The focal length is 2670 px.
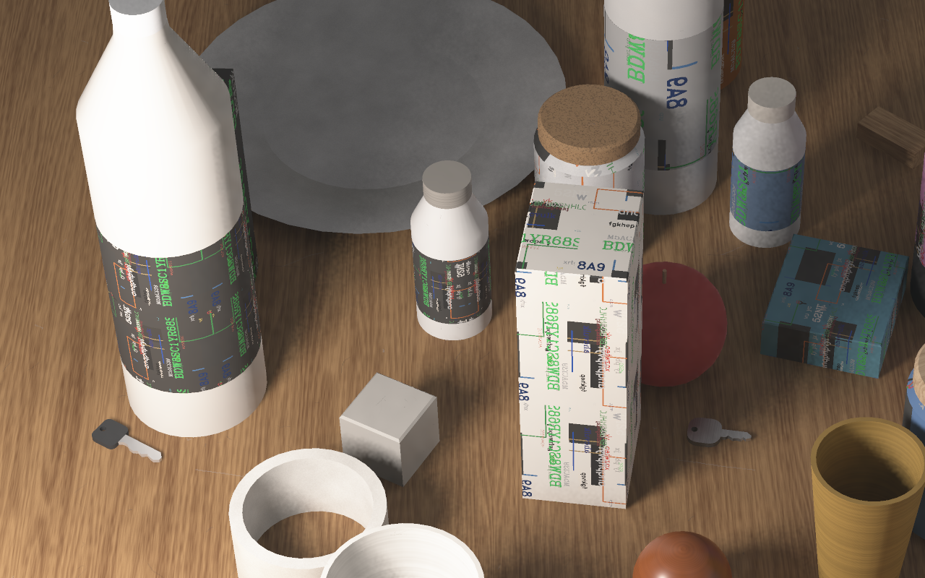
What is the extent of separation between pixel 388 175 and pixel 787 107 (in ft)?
0.945

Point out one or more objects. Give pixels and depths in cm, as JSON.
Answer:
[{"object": "bottle", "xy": [172, 227], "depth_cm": 152.7}, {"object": "key", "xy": [712, 433], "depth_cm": 163.4}]

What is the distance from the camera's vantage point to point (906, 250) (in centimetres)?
174.5

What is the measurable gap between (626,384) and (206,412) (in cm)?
27.8

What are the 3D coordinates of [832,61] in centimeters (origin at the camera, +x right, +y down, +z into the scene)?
(26.1, -16.1, 188.3)

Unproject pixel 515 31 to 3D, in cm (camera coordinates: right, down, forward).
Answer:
(3.8, -18.3, 189.6)

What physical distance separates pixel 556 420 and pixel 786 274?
223mm

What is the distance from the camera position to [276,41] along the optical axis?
190.5cm

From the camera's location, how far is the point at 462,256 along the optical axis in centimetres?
165.2

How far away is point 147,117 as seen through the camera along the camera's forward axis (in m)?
1.482

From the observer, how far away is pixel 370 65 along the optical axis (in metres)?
1.893

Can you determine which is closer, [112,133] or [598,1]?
[112,133]

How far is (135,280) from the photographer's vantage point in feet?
5.126

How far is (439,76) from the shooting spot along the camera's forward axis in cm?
188.1

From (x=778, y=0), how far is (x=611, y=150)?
325 millimetres

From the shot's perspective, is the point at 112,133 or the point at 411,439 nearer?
the point at 112,133

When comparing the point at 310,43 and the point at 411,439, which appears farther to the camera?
the point at 310,43

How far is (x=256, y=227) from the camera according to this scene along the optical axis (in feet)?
5.853
